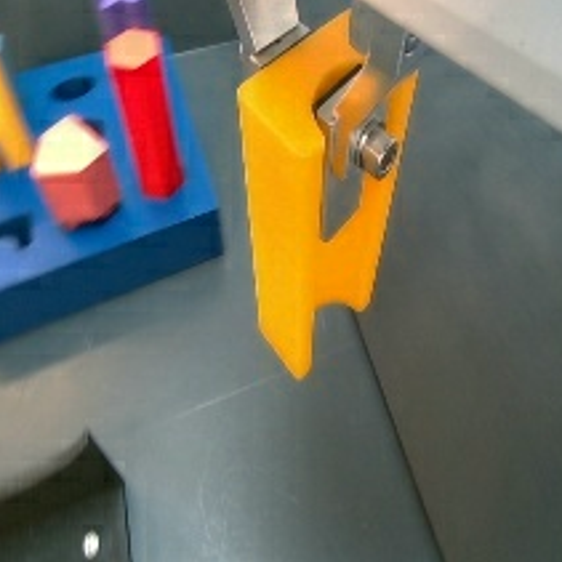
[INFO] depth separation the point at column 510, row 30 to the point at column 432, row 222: 26.6cm
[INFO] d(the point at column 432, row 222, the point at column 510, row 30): 27.9cm
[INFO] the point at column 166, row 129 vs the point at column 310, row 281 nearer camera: the point at column 310, row 281
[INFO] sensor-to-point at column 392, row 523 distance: 30.2cm
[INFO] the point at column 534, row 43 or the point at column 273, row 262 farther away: the point at column 273, row 262
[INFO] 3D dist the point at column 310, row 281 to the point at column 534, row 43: 10.0cm
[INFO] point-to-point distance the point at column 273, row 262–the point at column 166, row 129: 21.8cm
